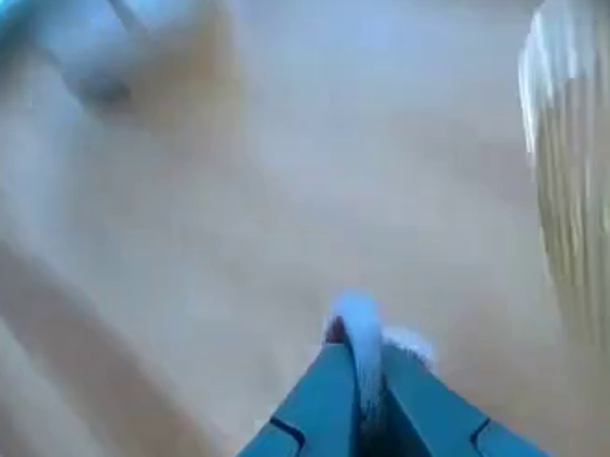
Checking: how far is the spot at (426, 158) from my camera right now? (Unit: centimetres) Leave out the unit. 31.4
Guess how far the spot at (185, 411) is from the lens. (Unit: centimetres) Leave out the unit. 28.8
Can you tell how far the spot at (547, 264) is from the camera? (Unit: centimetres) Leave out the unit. 25.7
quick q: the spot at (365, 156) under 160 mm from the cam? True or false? false
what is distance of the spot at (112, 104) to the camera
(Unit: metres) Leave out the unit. 0.455
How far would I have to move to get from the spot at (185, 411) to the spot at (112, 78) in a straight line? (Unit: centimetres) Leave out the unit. 25.4
